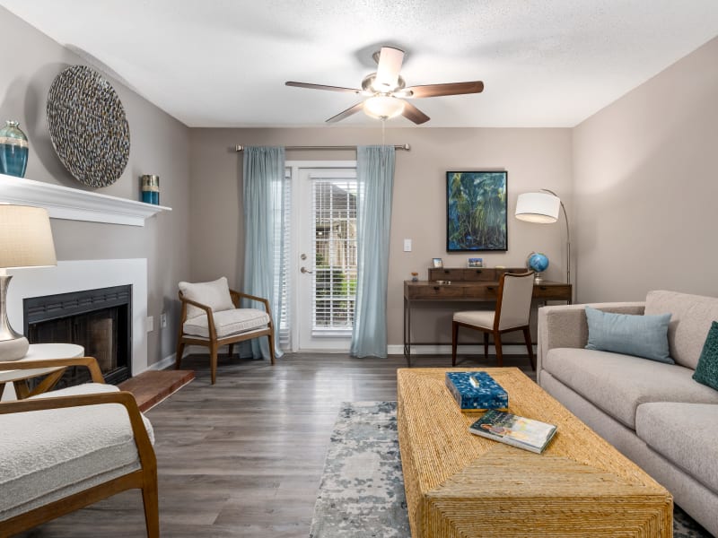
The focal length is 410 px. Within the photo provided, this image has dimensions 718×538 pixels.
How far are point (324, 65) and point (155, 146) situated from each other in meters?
1.82

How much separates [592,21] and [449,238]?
2.29 meters

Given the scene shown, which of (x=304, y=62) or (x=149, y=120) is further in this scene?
(x=149, y=120)

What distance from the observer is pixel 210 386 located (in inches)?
130

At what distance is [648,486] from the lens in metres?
1.14

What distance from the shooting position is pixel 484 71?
304cm

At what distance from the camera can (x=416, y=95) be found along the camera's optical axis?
273 cm

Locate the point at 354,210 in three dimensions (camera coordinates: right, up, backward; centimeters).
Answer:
(-4, 63, -441)

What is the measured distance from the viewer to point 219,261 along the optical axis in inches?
175

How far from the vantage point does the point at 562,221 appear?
14.2 ft

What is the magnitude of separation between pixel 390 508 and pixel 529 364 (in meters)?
2.72

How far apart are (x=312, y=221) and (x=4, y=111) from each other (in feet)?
8.66

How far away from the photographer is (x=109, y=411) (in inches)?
59.6

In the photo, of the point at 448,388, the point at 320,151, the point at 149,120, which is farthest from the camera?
the point at 320,151

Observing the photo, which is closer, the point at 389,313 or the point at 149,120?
the point at 149,120

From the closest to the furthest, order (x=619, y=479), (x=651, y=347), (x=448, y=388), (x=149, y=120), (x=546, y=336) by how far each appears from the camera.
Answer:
(x=619, y=479)
(x=448, y=388)
(x=651, y=347)
(x=546, y=336)
(x=149, y=120)

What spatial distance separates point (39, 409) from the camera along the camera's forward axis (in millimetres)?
1253

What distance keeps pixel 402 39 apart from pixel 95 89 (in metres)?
2.12

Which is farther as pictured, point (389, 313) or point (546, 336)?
point (389, 313)

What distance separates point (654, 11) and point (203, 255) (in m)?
4.18

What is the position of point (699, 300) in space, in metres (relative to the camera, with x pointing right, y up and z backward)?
(1.93, -0.18, -2.32)

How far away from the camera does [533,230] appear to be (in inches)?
170

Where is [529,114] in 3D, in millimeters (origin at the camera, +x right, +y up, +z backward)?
(1647, 1491, -3932)
